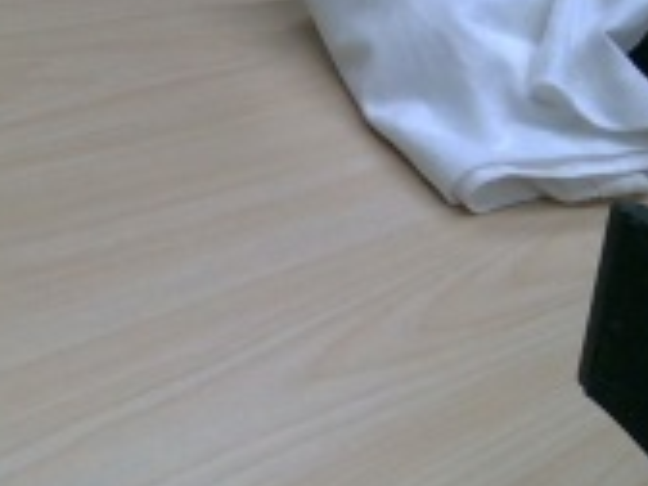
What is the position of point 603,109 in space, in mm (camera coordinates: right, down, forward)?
(95, -47, 313)

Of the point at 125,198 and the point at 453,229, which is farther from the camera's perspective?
the point at 453,229

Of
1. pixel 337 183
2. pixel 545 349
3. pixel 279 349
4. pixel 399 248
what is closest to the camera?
pixel 279 349

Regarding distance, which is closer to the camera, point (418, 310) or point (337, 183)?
point (418, 310)

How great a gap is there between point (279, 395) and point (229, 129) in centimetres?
13.3

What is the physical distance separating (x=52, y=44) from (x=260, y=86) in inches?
3.63

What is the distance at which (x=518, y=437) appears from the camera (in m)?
0.22

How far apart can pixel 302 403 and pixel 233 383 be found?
1.7cm

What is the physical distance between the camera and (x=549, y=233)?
0.976 ft

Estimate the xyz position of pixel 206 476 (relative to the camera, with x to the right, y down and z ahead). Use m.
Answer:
(-0.026, 0.051, 0.185)

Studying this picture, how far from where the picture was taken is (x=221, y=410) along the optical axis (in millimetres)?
200

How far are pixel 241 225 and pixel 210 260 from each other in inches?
0.86

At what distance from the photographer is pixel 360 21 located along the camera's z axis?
33.4 centimetres

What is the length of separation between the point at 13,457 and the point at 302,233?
120 mm

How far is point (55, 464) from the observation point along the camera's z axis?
17.7cm

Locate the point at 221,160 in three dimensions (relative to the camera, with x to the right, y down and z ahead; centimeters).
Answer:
(-3.6, -2.9, 29.2)

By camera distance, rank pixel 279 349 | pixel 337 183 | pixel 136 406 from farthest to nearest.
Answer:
pixel 337 183
pixel 279 349
pixel 136 406

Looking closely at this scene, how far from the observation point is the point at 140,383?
0.661 feet

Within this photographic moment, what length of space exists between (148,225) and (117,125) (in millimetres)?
63

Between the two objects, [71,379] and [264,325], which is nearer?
[71,379]

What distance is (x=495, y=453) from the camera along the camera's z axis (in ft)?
0.69

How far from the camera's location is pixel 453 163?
0.30m

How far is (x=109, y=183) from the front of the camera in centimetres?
26.8
